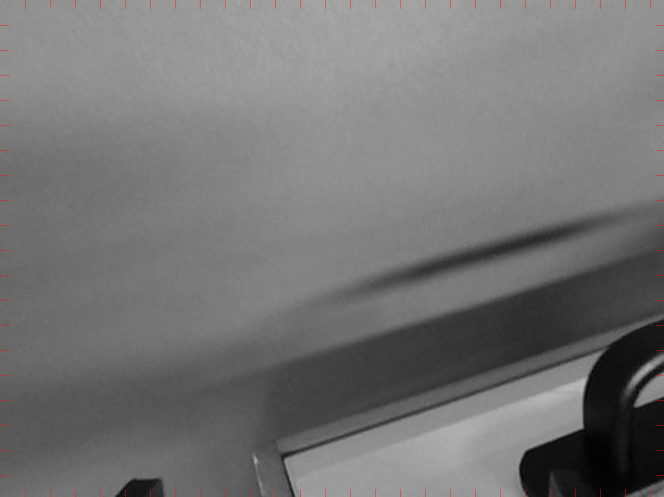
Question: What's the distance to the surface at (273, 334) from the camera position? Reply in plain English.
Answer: 300 millimetres.

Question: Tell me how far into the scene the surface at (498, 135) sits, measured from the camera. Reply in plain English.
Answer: Its depth is about 300 millimetres.

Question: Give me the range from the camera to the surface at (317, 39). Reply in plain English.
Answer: 268 millimetres, roughly.

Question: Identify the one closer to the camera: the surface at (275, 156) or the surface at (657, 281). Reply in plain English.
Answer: the surface at (275, 156)

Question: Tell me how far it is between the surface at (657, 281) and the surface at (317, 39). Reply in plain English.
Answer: Best guess: 232 millimetres.

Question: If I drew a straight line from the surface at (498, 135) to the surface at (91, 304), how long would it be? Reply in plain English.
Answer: I'd say 193 millimetres.

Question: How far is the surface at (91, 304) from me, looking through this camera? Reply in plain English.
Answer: About 276 millimetres from the camera.

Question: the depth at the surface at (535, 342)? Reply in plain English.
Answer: Its depth is about 339 millimetres.

